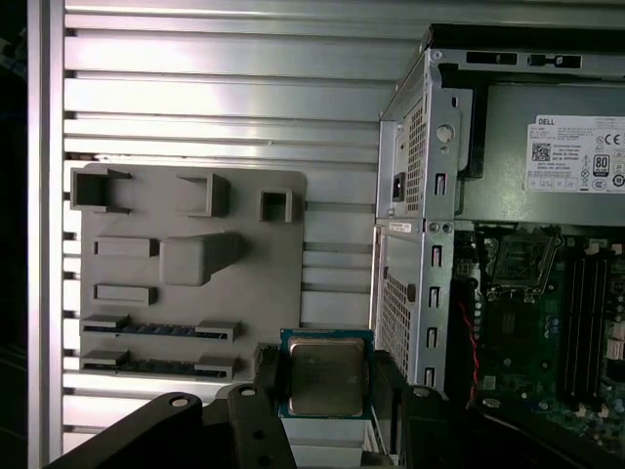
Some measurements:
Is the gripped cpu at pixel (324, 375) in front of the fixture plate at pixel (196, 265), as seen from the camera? yes
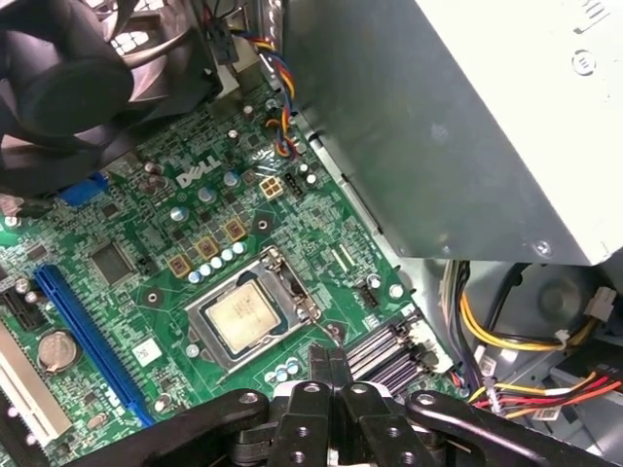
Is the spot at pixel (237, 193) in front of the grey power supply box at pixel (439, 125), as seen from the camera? no
